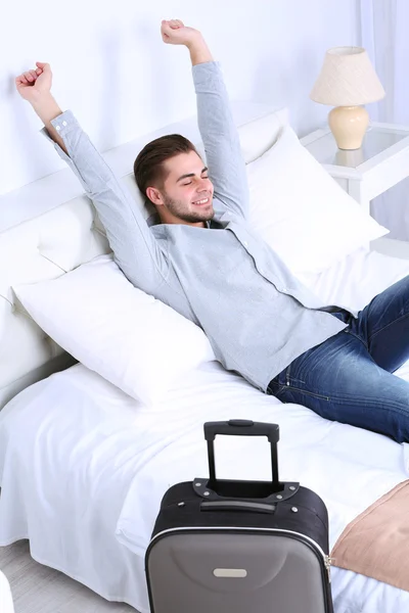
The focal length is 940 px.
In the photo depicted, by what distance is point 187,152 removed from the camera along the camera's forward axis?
245 cm

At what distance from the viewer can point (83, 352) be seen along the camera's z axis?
2.12m

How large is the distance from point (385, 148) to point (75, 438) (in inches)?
68.3

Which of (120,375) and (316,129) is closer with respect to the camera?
(120,375)

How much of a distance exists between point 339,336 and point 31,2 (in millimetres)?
1148

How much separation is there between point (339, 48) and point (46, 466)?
1862mm

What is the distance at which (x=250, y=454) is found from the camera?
1.92 m

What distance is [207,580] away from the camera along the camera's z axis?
1614 mm

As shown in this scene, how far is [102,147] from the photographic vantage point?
2.72m

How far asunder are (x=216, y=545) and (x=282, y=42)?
7.40 ft

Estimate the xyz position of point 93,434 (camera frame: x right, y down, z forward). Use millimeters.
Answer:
(-241, 278, 2041)

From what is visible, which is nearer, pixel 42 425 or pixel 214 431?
pixel 214 431

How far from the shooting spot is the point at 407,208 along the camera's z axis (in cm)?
381

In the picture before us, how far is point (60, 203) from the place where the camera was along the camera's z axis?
2.31 m

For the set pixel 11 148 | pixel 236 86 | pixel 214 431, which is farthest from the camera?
pixel 236 86

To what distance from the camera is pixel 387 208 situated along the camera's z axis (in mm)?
3840

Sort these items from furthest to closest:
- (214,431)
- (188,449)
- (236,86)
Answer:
(236,86), (188,449), (214,431)

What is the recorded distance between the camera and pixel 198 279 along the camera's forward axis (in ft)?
7.58

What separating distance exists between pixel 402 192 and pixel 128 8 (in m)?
1.54

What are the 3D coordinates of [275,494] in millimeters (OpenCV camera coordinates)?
(123, 326, 1625)

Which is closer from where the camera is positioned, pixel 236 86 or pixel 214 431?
pixel 214 431

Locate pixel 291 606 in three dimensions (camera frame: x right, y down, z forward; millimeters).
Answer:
(151, 517, 1620)

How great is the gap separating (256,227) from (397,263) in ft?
1.41
